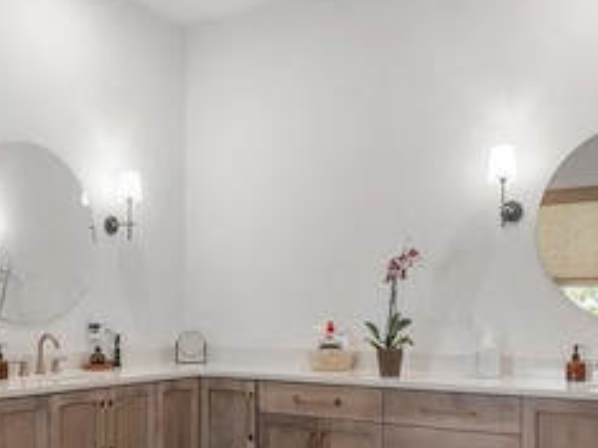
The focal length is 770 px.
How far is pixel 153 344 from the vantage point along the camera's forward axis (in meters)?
4.63

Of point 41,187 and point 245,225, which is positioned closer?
point 41,187

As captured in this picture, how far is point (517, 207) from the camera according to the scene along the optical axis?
3.90m

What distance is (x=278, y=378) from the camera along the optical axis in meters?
3.90

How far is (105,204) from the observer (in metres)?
4.37

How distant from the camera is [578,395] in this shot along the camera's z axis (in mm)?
3142

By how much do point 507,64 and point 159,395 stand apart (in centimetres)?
240

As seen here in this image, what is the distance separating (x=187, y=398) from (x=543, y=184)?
6.87 ft

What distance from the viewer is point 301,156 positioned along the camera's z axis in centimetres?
456

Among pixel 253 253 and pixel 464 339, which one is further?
pixel 253 253

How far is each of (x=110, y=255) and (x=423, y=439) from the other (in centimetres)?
203

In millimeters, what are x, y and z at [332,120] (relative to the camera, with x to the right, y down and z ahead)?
(169, -566, 4493)

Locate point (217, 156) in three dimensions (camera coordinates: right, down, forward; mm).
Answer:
(-524, -407, 4871)

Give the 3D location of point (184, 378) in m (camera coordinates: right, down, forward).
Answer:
(-0.62, 0.83, 4.03)

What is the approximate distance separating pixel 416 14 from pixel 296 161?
1.01 metres

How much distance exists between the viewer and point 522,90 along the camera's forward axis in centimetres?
397

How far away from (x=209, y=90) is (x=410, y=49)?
1.33 metres

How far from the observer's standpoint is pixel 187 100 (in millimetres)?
5037

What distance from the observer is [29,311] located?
3.83 metres

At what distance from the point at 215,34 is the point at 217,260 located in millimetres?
1424
